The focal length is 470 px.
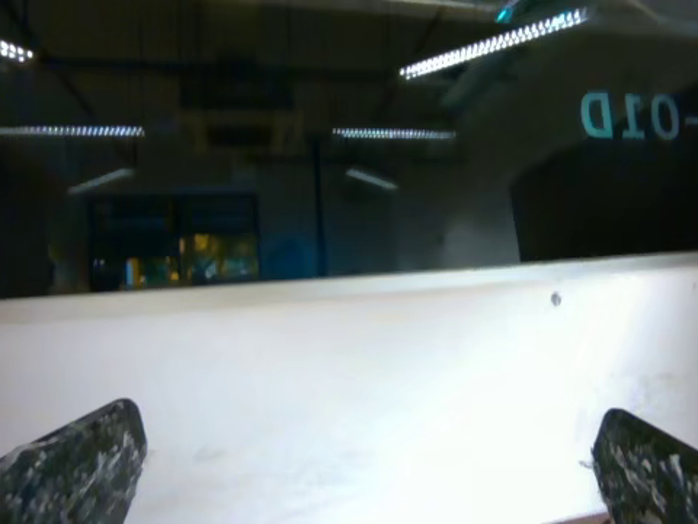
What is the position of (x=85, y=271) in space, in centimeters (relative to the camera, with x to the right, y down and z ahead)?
(-35.9, 1.3, 66.4)

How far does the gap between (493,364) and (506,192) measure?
0.29 m

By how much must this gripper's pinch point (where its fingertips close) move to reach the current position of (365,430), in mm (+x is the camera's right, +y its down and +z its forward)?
(19, 198, 557)

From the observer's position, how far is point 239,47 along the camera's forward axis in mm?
733

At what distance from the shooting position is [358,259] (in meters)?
0.73

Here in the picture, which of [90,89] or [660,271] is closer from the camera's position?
[90,89]

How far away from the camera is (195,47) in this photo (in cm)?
72.1

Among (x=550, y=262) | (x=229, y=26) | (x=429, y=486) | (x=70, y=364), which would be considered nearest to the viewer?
(x=70, y=364)

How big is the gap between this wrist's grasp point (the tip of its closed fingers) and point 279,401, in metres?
0.57

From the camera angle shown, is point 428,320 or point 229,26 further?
point 229,26

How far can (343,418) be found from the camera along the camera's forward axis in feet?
2.13

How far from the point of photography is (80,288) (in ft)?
2.17

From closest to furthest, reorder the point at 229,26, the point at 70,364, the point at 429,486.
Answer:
the point at 70,364, the point at 429,486, the point at 229,26

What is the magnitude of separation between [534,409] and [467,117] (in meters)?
0.49

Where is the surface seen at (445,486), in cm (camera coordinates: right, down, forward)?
(13.9, 32.1, 66.3)

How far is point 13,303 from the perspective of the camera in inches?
24.53

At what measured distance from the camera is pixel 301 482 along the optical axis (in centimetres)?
63.1

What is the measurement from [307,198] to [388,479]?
423 mm

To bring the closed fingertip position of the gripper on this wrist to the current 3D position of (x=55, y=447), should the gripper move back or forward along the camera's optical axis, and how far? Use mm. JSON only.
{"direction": "back", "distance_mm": 22}

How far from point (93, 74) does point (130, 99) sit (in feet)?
0.19

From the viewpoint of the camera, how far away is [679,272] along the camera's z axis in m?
0.77

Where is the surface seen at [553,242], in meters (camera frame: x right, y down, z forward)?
(0.353, -0.034, 0.794)

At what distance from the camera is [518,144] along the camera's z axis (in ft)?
2.63

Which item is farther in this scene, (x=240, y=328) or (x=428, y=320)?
(x=428, y=320)

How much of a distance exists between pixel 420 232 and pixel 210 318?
1.127 feet

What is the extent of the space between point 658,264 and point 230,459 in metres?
0.75

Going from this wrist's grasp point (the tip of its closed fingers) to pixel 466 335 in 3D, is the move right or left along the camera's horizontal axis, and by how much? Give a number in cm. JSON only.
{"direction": "right", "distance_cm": 16.9}
